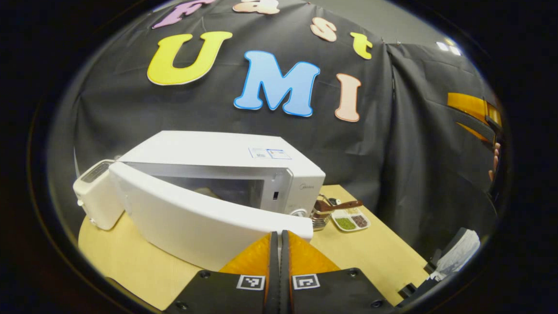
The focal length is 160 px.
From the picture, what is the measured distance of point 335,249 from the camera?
1.244 ft

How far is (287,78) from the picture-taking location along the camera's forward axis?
606 millimetres

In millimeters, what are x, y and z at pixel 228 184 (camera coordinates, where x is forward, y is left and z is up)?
(483, 169, -103)

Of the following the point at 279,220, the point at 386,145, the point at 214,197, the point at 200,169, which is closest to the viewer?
the point at 279,220

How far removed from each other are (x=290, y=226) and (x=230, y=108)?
0.57m

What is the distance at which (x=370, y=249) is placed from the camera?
0.37 meters

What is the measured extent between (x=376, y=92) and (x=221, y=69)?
35.06 inches

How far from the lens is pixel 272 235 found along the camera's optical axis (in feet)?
0.40

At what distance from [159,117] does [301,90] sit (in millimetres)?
624

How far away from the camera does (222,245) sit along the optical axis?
0.15 meters

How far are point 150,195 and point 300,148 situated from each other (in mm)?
671

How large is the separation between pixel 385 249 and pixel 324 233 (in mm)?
263

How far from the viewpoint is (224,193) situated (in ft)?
1.53

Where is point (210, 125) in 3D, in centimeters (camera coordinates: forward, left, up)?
(57.7, 27.8, 14.7)

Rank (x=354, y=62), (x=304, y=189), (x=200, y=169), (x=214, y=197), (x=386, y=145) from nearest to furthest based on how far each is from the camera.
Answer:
1. (x=200, y=169)
2. (x=304, y=189)
3. (x=214, y=197)
4. (x=354, y=62)
5. (x=386, y=145)

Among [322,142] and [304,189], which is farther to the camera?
[322,142]

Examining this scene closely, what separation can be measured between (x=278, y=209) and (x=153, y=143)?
36.3cm

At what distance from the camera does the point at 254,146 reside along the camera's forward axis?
386mm

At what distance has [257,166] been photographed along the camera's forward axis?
0.915 feet

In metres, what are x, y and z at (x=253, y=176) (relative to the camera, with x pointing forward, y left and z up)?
(0.284, 0.049, -0.040)

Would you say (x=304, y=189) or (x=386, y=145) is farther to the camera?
(x=386, y=145)

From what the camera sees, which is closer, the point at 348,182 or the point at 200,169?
the point at 200,169

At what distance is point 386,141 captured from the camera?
80.7 centimetres
